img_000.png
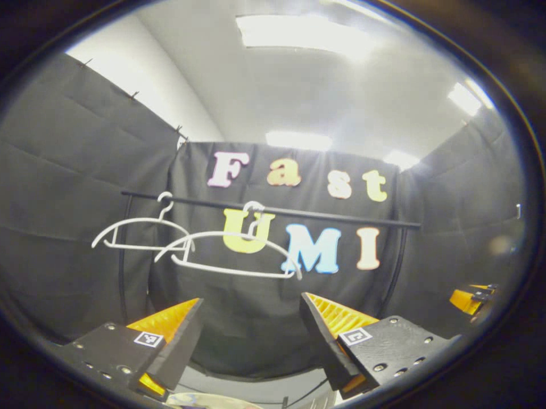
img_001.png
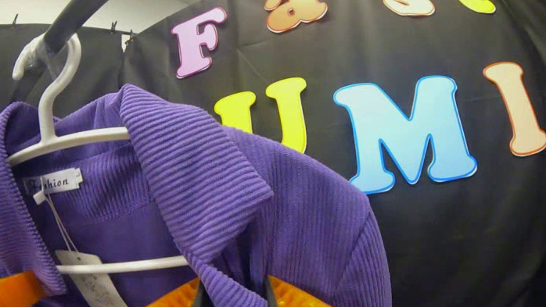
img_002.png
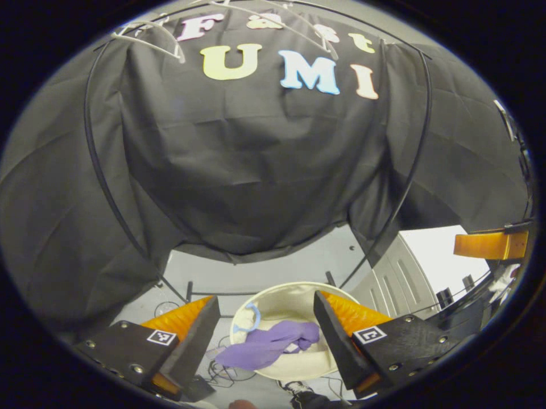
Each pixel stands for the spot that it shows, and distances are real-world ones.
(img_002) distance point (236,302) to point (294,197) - 79 cm
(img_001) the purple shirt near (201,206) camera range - 10 cm
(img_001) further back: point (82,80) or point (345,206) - Point (82,80)
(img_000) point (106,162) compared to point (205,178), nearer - Point (106,162)
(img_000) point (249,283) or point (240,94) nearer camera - Point (249,283)
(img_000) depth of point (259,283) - 96 cm
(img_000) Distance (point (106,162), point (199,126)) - 177 cm
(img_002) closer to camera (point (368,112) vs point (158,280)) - Point (368,112)
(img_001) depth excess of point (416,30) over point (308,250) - 45 cm
